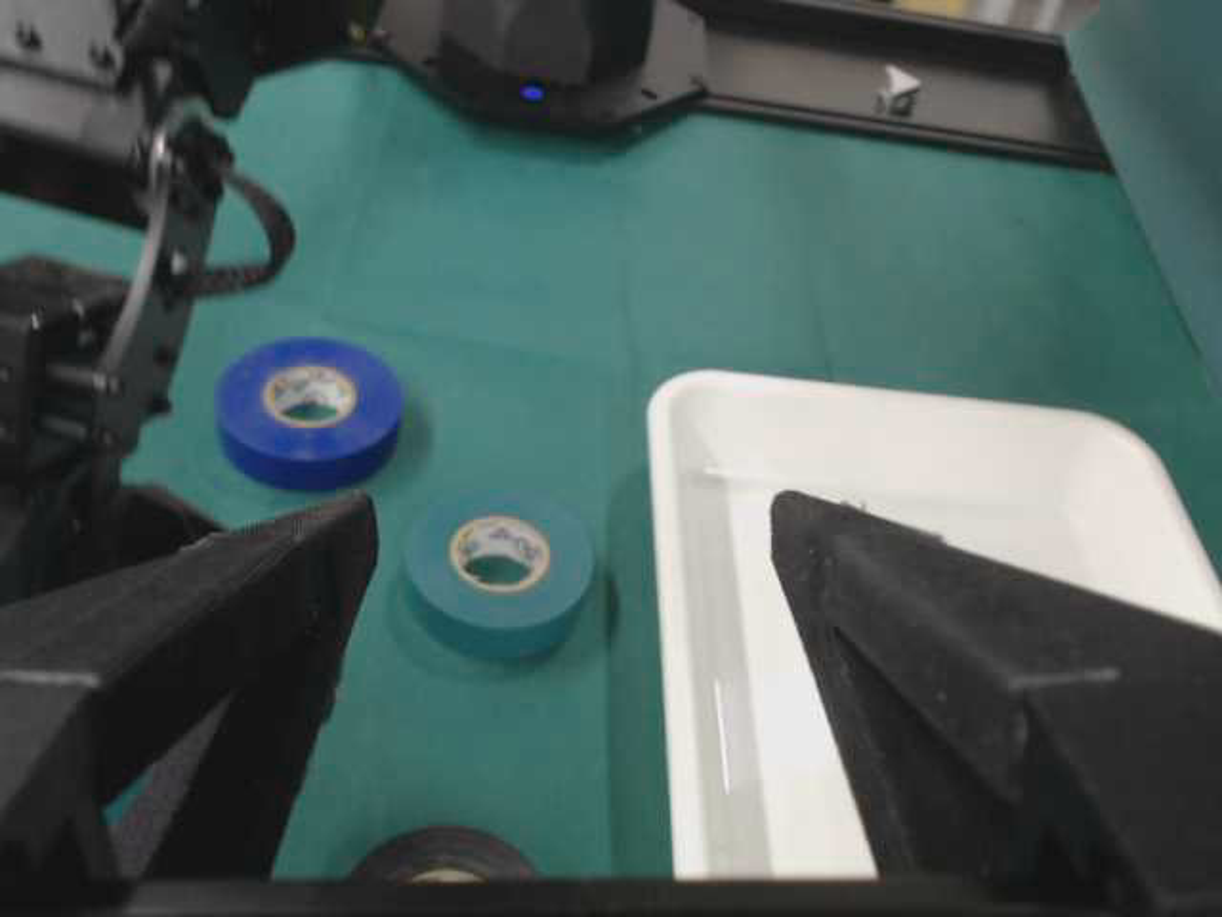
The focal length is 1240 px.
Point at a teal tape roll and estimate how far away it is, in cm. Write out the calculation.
Pixel: (499, 562)
Edges: (409, 575), (590, 575)
Span in pixels = 590 - 409 = 181 px
True span ≈ 6.6 cm
Distance from the camera = focal length * true span / span in pixels = 1240 * 6.6 / 181 = 45.2 cm
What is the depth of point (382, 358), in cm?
54.2
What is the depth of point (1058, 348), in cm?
63.3
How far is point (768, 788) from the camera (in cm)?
42.6
